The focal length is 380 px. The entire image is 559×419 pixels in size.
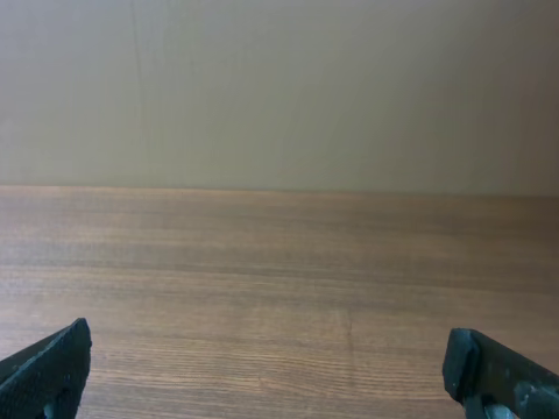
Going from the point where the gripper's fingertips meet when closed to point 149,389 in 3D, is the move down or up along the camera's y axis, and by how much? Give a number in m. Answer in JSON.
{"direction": "down", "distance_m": 0.106}

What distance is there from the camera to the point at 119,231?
0.508m

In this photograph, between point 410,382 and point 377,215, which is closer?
point 410,382

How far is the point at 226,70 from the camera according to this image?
0.555 m

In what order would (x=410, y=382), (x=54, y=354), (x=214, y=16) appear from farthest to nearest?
(x=214, y=16), (x=410, y=382), (x=54, y=354)

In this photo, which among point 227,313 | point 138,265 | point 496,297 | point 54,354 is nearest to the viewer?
point 54,354

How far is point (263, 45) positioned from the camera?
0.539m

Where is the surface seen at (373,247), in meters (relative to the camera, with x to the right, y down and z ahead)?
(0.119, 0.048, 0.483)

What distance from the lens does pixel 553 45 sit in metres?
0.531

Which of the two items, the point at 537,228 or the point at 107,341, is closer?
the point at 107,341

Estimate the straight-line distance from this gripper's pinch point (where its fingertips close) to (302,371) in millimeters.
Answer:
237

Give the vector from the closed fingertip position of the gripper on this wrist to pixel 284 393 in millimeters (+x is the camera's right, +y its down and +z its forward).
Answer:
(6, 108, 196)

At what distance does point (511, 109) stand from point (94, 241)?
62.7cm

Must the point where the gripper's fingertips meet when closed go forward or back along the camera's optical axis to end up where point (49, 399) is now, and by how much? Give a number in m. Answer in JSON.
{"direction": "back", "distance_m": 0.017}

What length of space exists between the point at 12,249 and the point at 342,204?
45.7 centimetres

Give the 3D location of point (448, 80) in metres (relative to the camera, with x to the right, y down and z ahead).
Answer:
(0.249, -0.189, 0.555)

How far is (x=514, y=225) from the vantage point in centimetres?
54.0

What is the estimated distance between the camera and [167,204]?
584 mm

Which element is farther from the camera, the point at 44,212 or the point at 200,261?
the point at 44,212

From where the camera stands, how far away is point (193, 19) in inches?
20.67

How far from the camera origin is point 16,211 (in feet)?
1.812

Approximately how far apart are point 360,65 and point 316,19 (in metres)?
0.090

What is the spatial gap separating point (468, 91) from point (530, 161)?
0.536 feet

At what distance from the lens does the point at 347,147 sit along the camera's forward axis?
604 millimetres

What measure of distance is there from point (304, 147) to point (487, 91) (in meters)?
0.282

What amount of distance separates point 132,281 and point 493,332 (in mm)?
368

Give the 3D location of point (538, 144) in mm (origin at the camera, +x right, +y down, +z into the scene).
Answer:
(408, -102, 595)
